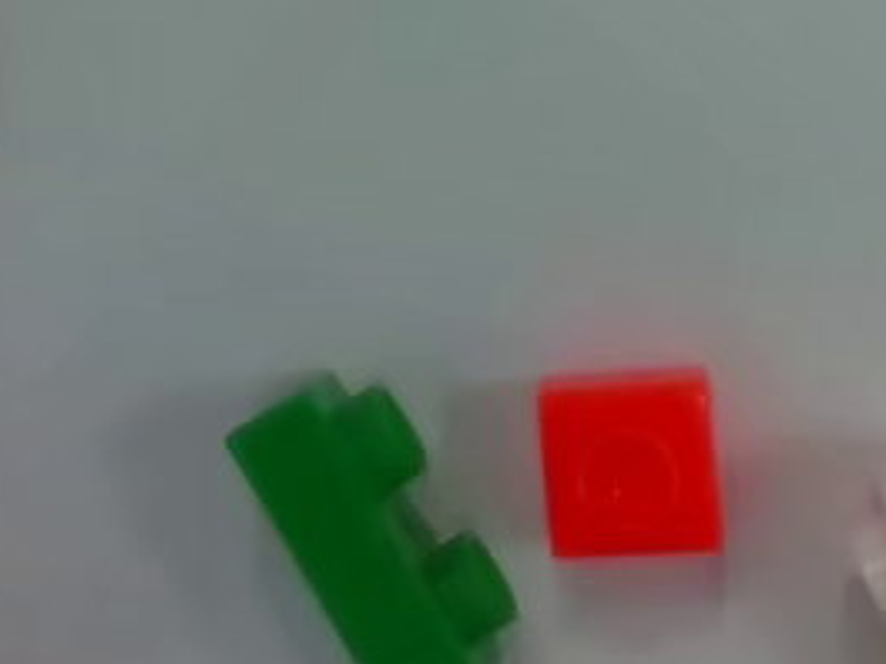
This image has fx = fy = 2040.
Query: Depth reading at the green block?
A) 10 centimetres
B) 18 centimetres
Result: B
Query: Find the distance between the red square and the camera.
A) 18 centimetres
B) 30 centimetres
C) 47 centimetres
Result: A
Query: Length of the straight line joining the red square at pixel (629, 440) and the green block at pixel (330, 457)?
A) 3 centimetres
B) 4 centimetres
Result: A
